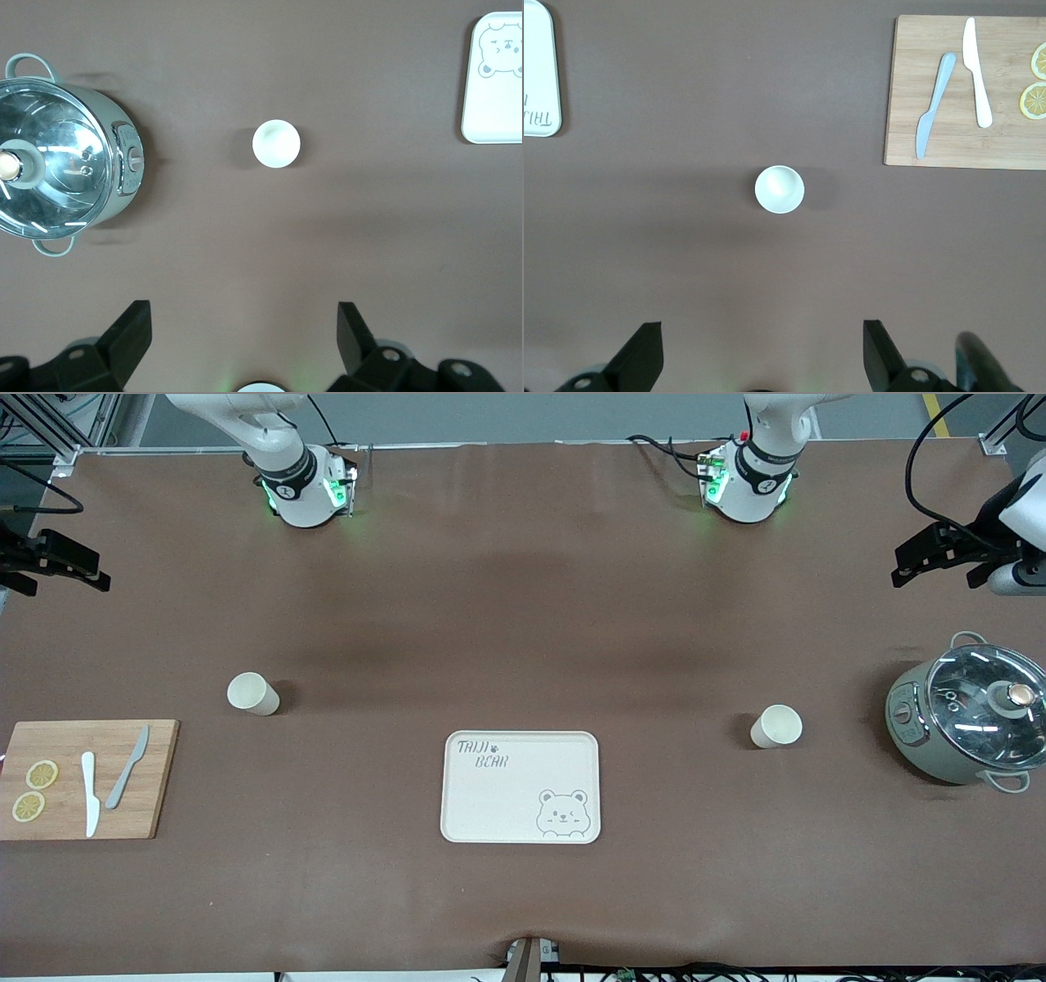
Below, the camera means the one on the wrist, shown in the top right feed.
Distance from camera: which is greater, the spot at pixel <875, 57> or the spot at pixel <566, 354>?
The spot at pixel <566, 354>, by depth.
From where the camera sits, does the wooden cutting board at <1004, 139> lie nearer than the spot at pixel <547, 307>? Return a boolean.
true
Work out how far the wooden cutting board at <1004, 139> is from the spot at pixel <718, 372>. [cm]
70 centimetres or so.
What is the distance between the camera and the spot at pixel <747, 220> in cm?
Roughly 63 centimetres.
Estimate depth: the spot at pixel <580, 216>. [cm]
I'd estimate 64 centimetres.
